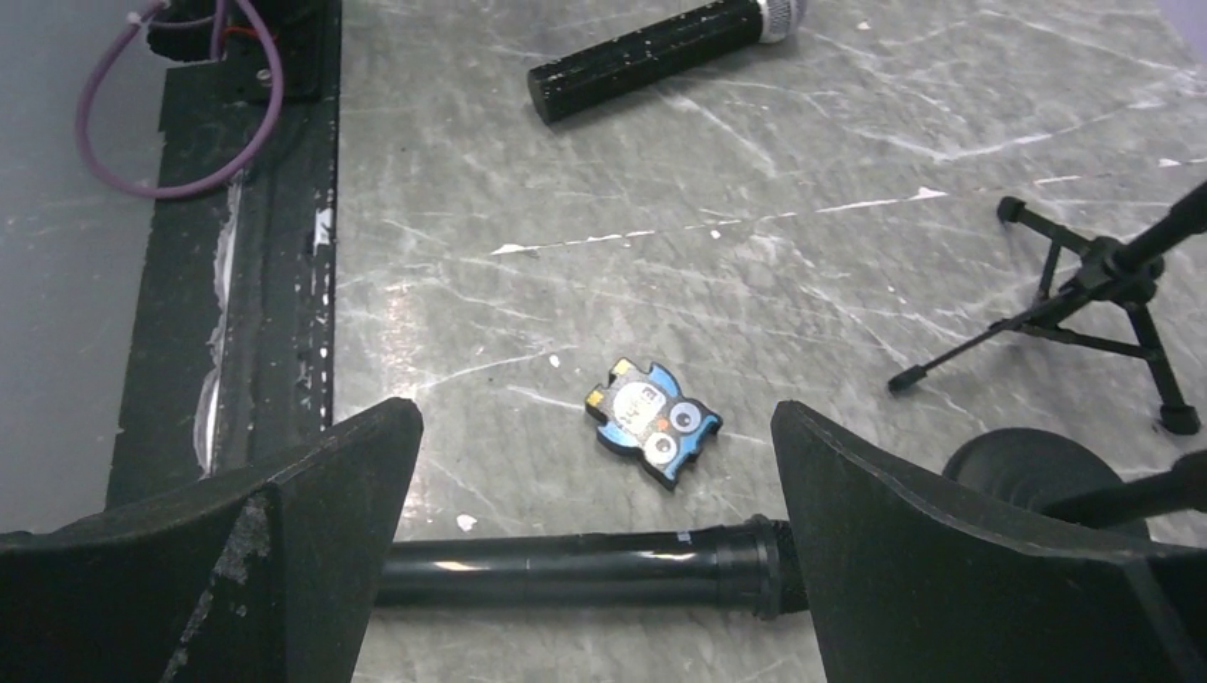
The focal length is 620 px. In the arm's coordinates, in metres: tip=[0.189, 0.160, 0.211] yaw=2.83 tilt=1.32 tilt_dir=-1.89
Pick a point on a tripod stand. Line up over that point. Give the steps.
Tripod stand: at (1120, 269)
Spot straight below the gripper: (594, 532)
Offset right in the picture: about 0.270 m
Offset up in the picture: about 0.122 m
Picture right, in the arm's axes = (cos(yaw), sin(yaw)) = (cos(2.83), sin(2.83)) = (-0.952, 0.307)
Picture up, in the arm's axes = (-sin(yaw), cos(yaw)) = (-0.307, -0.952)
Move = offset right * picture right + offset up * picture up = 0.270 * (-0.952, 0.307) + 0.122 * (-0.307, -0.952) = (-0.294, -0.033) m
New position = tip + move = (0.189, 0.160) + (-0.294, -0.033) = (-0.105, 0.127) m
Distance to move = sqrt((-0.294)^2 + (-0.033)^2) = 0.296 m
Lined up before the move (within 0.02 m)? 0.296 >= 0.02, so no
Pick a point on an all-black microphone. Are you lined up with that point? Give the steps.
All-black microphone: at (672, 46)
Spot straight below the gripper: (594, 532)
Offset right in the picture: about 0.052 m
Offset up in the picture: about 0.347 m
Picture right, in the arm's axes = (cos(yaw), sin(yaw)) = (cos(2.83), sin(2.83)) = (-0.952, 0.307)
Picture up, in the arm's axes = (-sin(yaw), cos(yaw)) = (-0.307, -0.952)
Move = offset right * picture right + offset up * picture up = 0.052 * (-0.952, 0.307) + 0.347 * (-0.307, -0.952) = (-0.156, -0.314) m
New position = tip + move = (0.189, 0.160) + (-0.156, -0.314) = (0.033, -0.154) m
Distance to move = sqrt((-0.156)^2 + (-0.314)^2) = 0.351 m
Lined up (within 0.02 m)? 0.351 >= 0.02, so no
